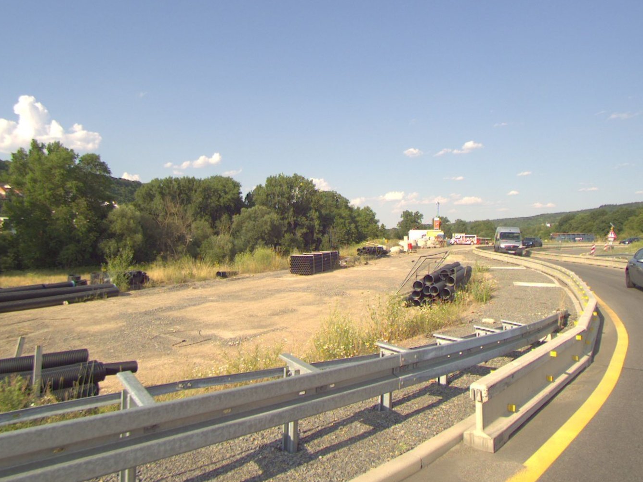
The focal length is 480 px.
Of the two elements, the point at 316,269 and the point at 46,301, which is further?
the point at 316,269

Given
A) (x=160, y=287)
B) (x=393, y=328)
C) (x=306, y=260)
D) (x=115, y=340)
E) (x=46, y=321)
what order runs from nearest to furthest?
(x=393, y=328) → (x=115, y=340) → (x=46, y=321) → (x=160, y=287) → (x=306, y=260)

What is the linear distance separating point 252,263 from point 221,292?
824cm

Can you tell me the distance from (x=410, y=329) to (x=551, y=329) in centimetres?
253

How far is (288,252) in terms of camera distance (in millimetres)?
32118

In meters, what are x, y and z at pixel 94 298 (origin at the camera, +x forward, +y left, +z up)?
(17.64, 8.72, -2.13)

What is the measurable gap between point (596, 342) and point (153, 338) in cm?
895

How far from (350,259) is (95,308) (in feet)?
78.6

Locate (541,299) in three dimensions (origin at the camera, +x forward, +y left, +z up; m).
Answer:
(13.74, -6.05, -1.58)

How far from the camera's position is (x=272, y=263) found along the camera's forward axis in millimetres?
29523

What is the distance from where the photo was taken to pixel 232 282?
22.5 m

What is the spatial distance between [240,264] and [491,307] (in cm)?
1908

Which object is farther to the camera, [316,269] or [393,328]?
[316,269]

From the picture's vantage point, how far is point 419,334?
9607 mm

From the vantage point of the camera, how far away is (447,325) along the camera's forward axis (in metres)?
10.2

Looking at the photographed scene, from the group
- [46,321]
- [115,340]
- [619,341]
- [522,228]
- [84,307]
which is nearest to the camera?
[619,341]

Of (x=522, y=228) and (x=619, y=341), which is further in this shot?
(x=522, y=228)

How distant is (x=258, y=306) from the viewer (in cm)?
1569

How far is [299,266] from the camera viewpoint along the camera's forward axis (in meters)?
26.5

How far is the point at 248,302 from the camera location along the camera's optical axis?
16.5 metres

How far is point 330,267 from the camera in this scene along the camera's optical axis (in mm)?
29777

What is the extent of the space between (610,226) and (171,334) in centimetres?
6813

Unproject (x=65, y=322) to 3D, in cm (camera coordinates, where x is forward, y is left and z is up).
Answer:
(1310, 734, -224)
